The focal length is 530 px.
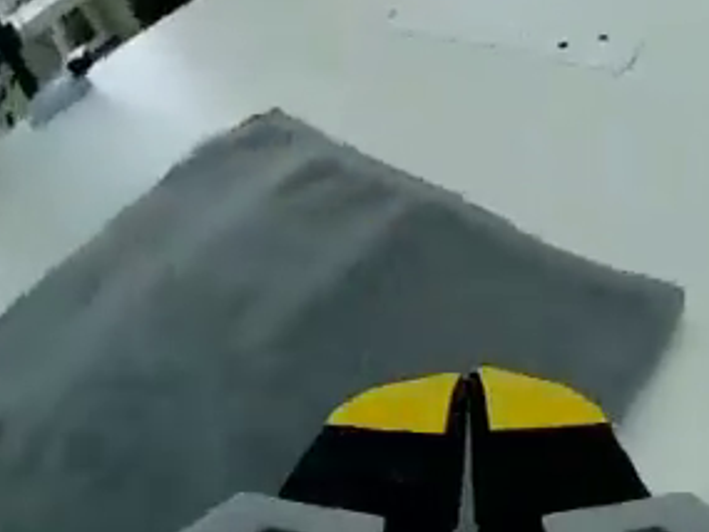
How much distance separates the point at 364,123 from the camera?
382mm

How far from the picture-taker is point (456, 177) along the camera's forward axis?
1.027 feet

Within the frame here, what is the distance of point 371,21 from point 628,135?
1.052ft

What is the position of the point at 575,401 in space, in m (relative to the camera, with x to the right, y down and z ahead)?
(0.041, 0.028, 0.095)

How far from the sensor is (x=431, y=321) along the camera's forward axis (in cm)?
25.2

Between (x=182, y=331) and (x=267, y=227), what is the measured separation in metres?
0.088

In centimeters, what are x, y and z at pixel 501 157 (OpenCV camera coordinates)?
(9.0, -6.6, 31.0)

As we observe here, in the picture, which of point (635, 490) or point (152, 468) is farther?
point (152, 468)

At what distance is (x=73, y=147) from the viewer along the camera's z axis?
553 millimetres

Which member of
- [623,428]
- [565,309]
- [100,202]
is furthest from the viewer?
[100,202]

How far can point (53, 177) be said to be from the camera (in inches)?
20.33

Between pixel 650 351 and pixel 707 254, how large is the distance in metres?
0.063

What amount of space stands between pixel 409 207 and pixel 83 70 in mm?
589

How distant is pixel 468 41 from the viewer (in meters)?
0.414

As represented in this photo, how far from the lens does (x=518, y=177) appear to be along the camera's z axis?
11.65 inches

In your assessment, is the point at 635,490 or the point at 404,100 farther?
the point at 404,100

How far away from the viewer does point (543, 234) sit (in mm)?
263

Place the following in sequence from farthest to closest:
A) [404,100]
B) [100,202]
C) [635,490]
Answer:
1. [100,202]
2. [404,100]
3. [635,490]

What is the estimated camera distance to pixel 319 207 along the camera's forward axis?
33.2 centimetres

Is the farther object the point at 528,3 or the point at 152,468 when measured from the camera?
the point at 528,3

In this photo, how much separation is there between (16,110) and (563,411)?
8.310 ft

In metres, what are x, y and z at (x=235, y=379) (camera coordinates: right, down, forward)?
(-0.063, 0.061, 0.268)

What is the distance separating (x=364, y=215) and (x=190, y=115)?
0.889ft
